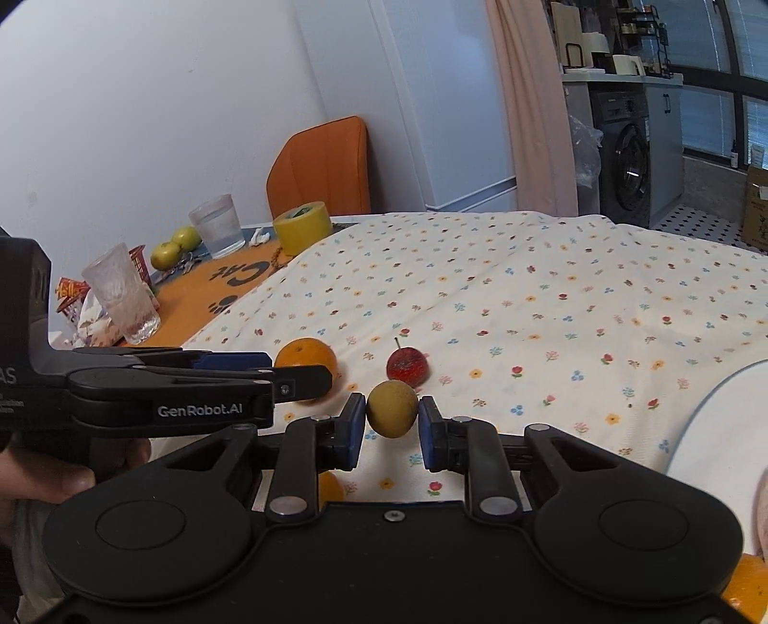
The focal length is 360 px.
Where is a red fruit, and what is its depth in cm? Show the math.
Pixel: (406, 365)
Opposite edges: (388, 358), (428, 373)
Size in pixels = √((428 − 388)² + (373 − 358)²) = 43 px
True size ≈ 2.7 cm
Depth = focal length × true size / size in pixels = 360 × 2.7 / 43 = 22.6 cm
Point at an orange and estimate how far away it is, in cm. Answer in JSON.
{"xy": [329, 488], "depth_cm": 15.4}
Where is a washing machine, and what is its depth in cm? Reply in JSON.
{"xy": [619, 113], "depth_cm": 114.5}
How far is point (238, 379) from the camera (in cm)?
14.2
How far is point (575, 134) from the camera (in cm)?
104.1
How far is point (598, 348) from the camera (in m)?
0.196
